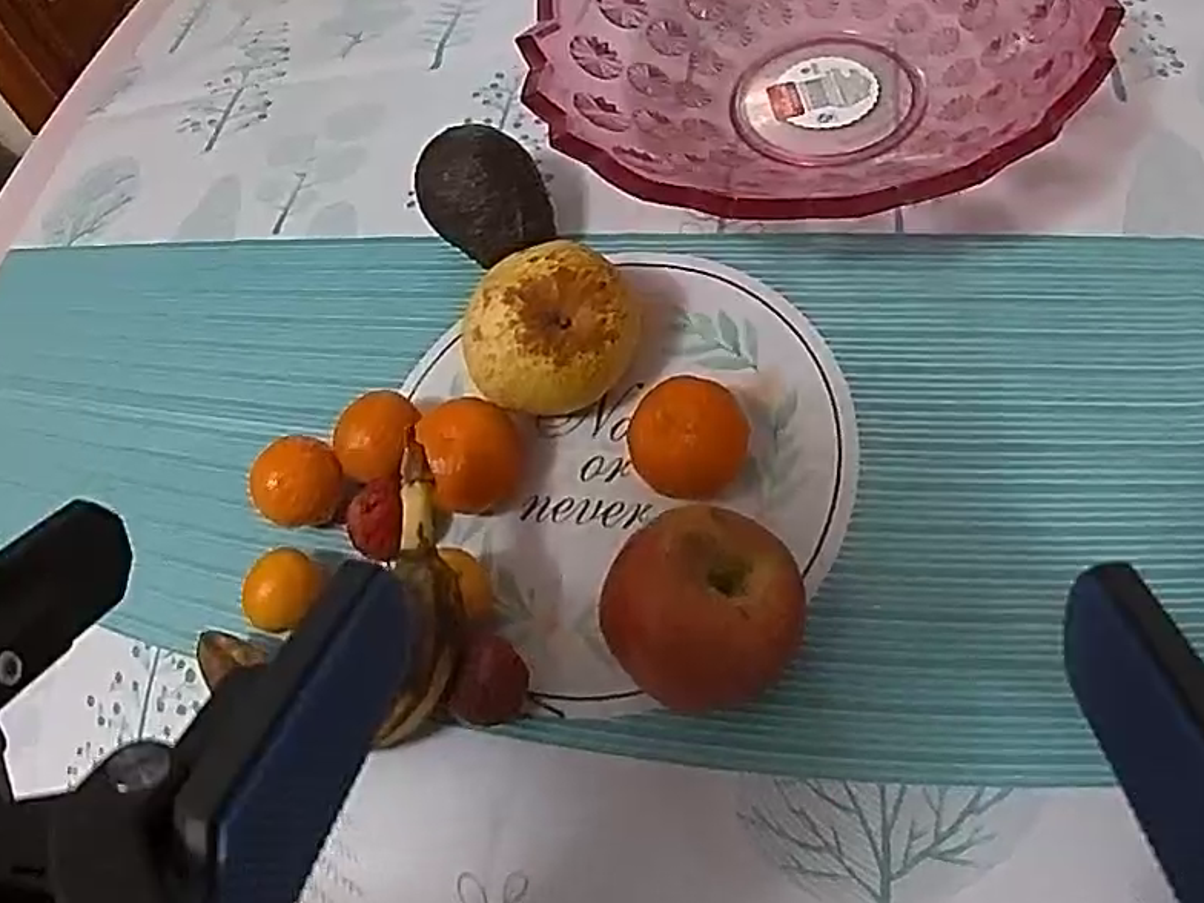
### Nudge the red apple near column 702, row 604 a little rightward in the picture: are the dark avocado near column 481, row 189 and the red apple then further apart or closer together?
further apart

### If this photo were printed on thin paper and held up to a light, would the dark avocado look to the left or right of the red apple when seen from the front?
left

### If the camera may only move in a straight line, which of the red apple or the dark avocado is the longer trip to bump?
the dark avocado

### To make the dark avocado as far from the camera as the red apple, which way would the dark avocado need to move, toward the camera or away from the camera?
toward the camera

